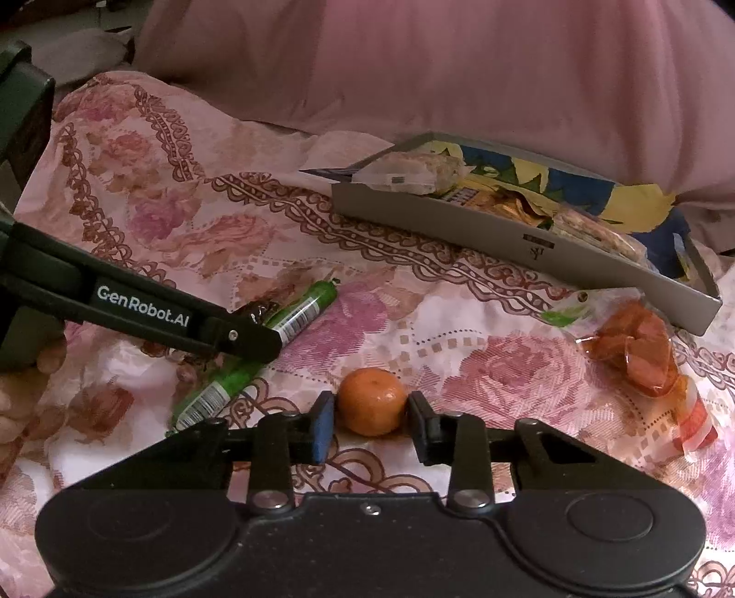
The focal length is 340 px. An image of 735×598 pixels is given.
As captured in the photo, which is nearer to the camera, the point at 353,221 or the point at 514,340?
the point at 514,340

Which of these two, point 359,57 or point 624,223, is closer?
point 624,223

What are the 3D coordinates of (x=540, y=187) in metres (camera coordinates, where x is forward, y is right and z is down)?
(0.385, 0.221, -0.170)

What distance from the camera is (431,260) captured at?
0.852 ft

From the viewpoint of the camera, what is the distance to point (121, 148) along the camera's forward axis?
0.34 m

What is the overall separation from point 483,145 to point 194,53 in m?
0.75

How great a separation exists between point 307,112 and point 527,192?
1.648 ft

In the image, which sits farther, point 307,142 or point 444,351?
point 307,142

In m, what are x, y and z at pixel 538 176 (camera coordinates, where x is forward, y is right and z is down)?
(0.394, 0.225, -0.190)

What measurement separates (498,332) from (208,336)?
162mm

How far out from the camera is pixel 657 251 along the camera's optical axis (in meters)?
0.26

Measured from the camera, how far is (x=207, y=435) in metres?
0.08

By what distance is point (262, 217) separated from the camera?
315mm

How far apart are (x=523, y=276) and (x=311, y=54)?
2.088 ft

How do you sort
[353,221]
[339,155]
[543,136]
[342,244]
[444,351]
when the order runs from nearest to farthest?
1. [444,351]
2. [342,244]
3. [353,221]
4. [339,155]
5. [543,136]

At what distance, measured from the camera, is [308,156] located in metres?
0.38

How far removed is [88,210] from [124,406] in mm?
357

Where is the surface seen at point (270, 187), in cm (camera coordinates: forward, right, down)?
(33.9, -10.8, -13.9)

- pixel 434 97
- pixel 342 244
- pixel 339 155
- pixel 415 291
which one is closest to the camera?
pixel 415 291

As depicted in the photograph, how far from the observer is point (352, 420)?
147mm

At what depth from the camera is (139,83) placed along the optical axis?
43.0 centimetres

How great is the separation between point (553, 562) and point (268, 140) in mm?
576

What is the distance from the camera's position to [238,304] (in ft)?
0.74
